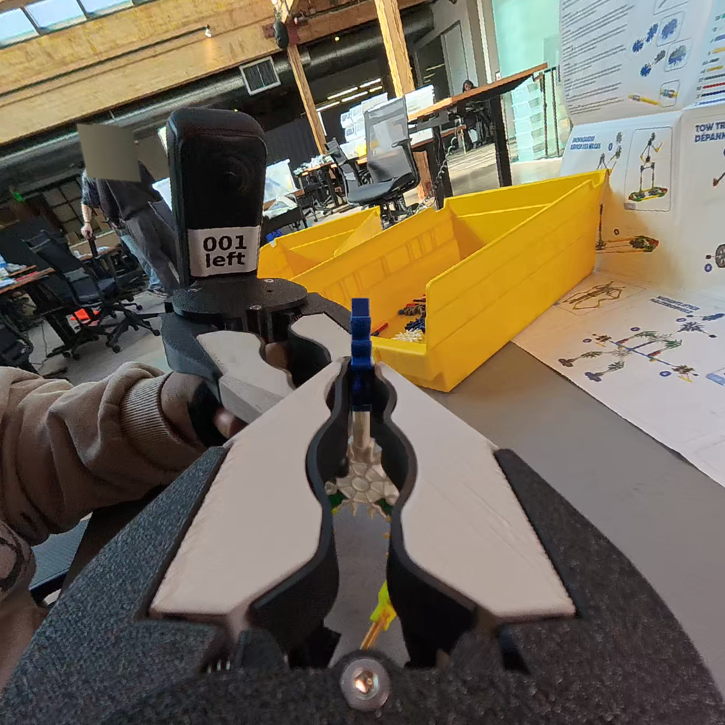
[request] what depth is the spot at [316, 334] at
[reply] 21.3 cm
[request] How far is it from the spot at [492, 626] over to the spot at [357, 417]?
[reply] 8.4 cm
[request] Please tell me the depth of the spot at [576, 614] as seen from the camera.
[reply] 5.9 cm
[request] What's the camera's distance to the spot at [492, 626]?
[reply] 5.8 cm
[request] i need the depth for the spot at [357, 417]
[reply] 13.8 cm
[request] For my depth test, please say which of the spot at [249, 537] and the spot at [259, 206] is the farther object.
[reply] The spot at [259, 206]
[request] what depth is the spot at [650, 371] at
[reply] 31.1 cm
